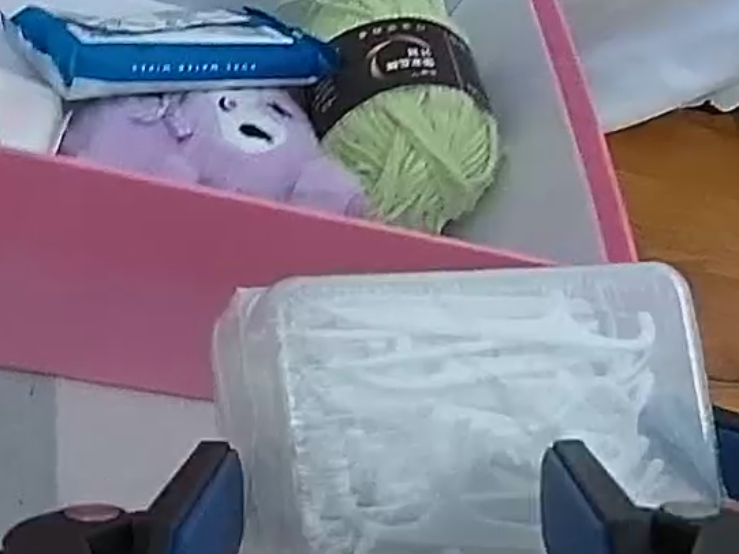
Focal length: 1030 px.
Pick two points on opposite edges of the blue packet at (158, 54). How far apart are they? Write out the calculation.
Actual size ≈ 12.7 cm
Endpoints: (17, 52), (340, 58)
Size in pixels = √((340 − 17)² + (58 − 52)²) = 323 px
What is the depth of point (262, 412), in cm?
15.2
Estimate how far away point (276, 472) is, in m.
0.148
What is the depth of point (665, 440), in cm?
17.0
